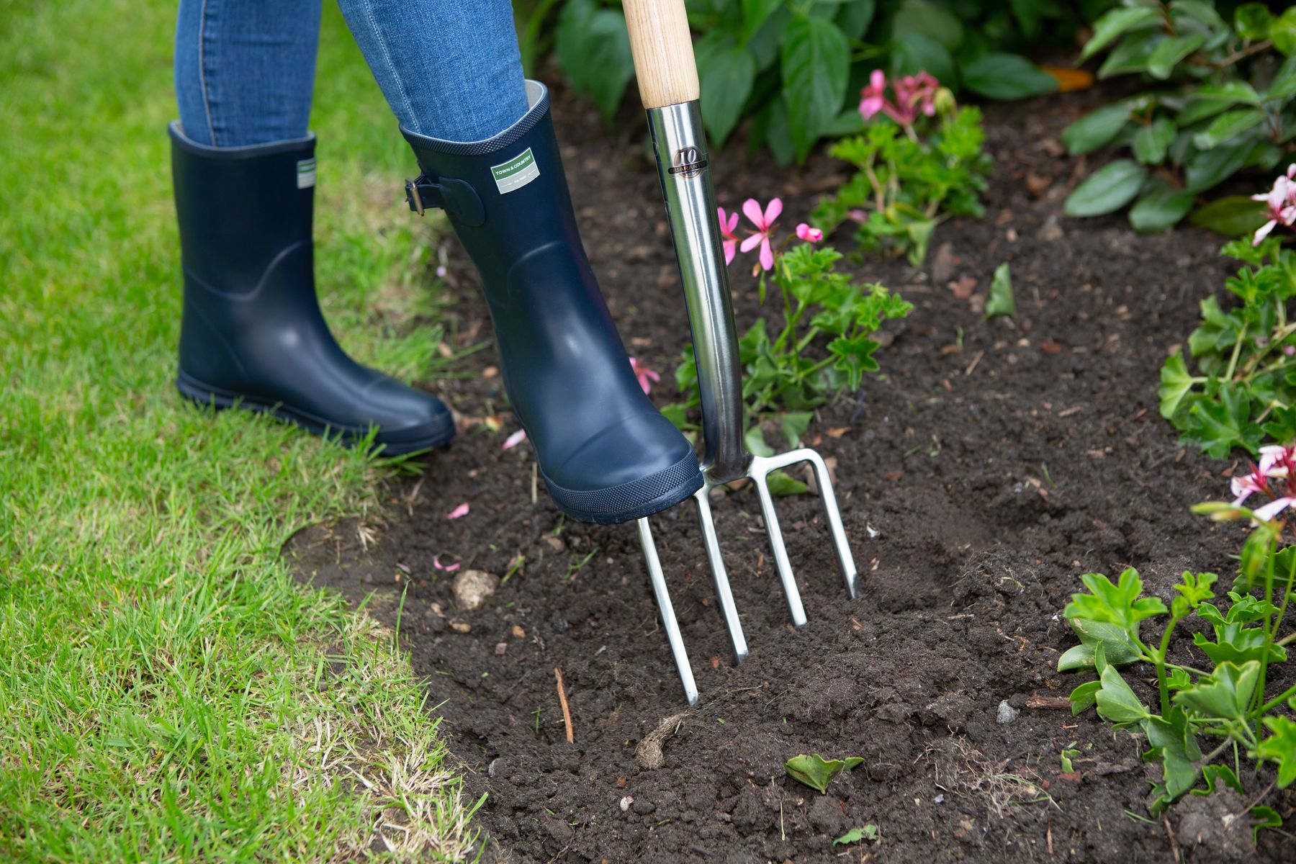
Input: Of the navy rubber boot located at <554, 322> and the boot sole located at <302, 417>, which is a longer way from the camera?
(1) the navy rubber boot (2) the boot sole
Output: (2)
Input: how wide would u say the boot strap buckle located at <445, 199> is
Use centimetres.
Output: 2 cm
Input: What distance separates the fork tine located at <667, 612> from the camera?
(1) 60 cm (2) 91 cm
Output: (2)
